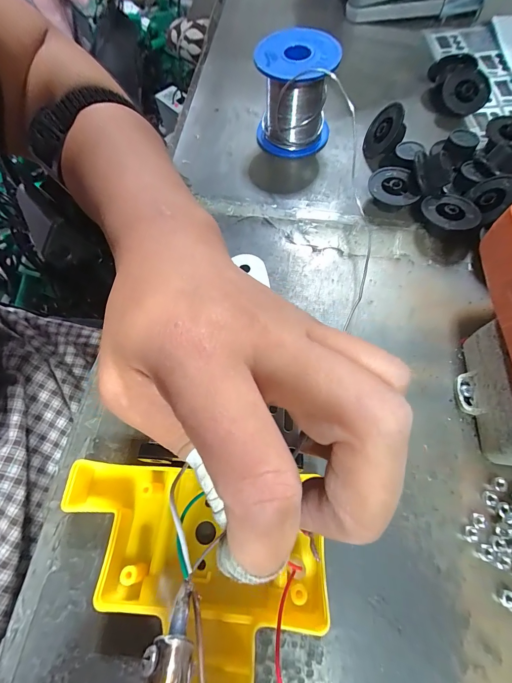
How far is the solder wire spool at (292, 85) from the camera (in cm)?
24.8
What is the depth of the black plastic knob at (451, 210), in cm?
22.2
